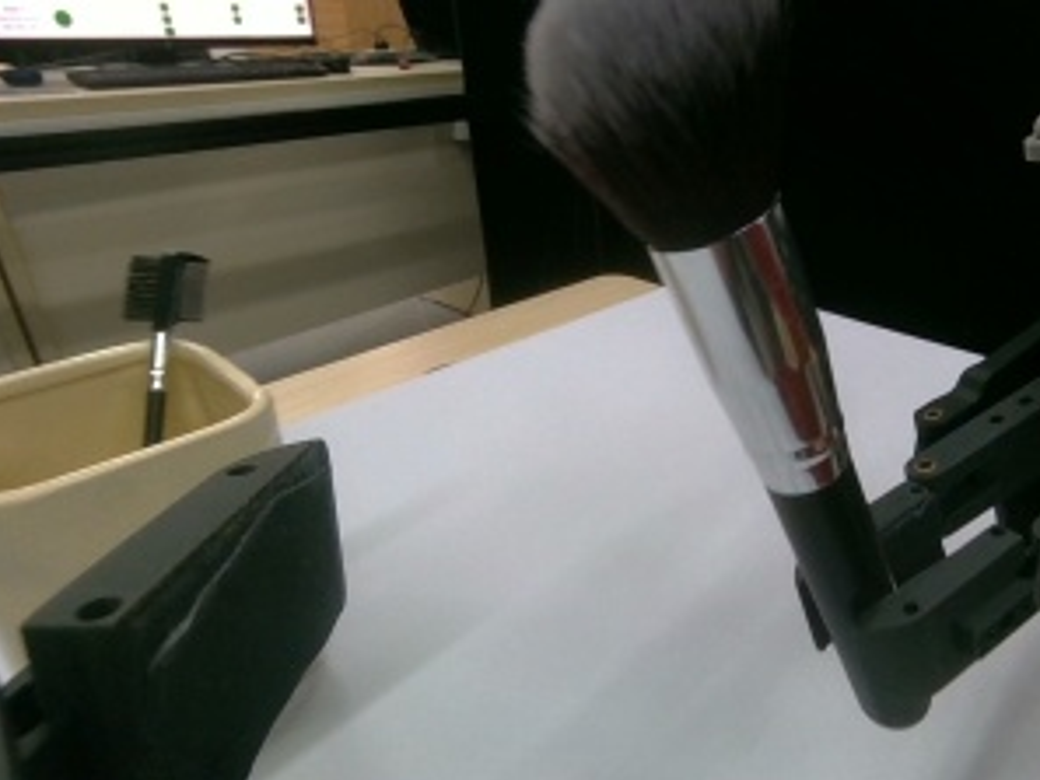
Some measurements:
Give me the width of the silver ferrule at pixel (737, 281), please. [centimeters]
1.8 centimeters
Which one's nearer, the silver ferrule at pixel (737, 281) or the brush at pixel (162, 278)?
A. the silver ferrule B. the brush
A
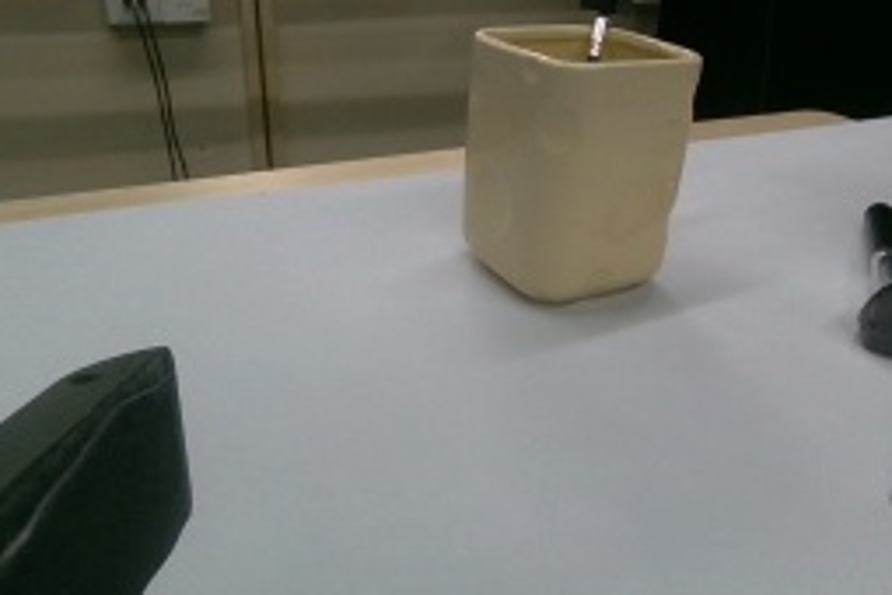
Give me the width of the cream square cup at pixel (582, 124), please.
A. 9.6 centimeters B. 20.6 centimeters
A
